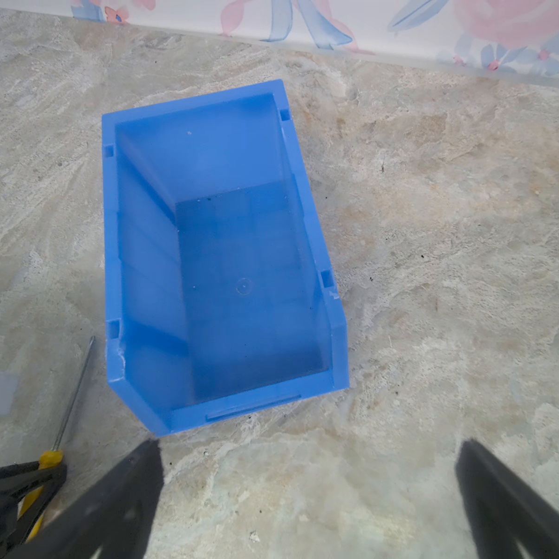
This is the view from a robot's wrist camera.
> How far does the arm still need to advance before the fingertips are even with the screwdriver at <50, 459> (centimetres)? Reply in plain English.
Measured along the approach axis, the fingertips are short of the screwdriver at <50, 459> by 11.5 cm.
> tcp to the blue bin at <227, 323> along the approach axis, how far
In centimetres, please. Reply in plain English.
The blue bin at <227, 323> lies ahead of the gripper tips, along the gripper axis, by 20.1 cm.
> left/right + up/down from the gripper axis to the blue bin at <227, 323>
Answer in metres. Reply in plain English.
To center the blue bin at <227, 323> on the tool axis, the gripper moves 0.082 m left and 0.092 m down.
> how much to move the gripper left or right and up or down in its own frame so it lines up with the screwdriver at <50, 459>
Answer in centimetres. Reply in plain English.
To center the screwdriver at <50, 459> on the tool axis, the gripper moves 22.3 cm left and 16.4 cm down.
